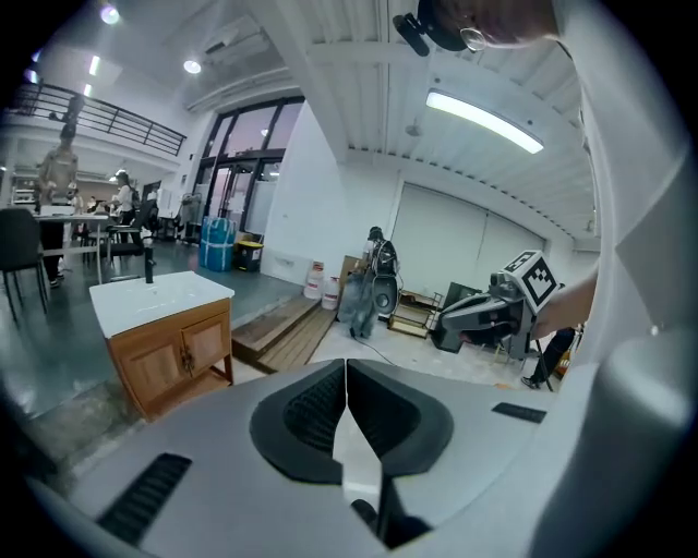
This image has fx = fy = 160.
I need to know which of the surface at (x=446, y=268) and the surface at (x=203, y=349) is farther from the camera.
the surface at (x=446, y=268)

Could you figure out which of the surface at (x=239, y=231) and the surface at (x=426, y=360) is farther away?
the surface at (x=239, y=231)

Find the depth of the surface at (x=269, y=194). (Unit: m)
3.35 metres

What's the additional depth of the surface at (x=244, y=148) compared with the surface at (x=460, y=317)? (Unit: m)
3.06 metres

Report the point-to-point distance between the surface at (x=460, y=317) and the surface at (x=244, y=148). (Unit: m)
5.56 metres

